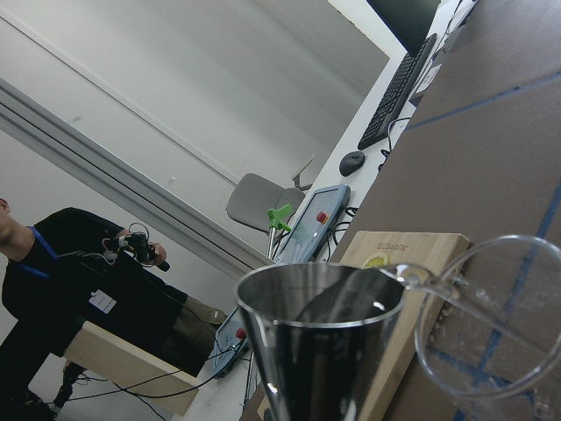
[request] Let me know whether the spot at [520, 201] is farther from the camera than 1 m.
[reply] No.
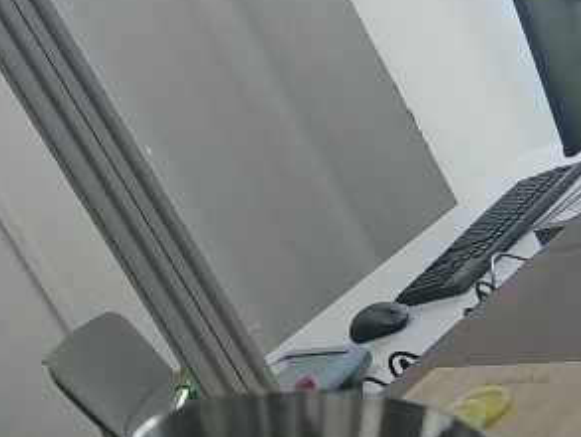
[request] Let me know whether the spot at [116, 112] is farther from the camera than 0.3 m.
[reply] Yes.
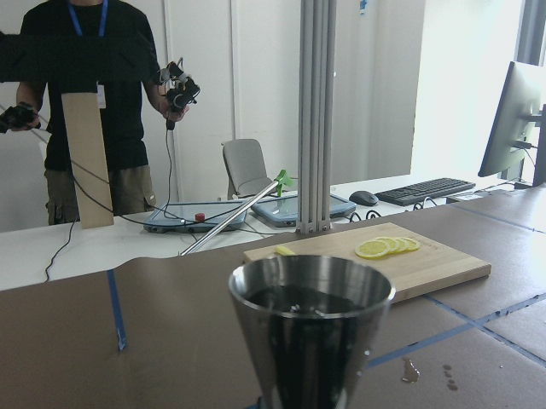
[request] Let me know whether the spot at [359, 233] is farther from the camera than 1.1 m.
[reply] No.
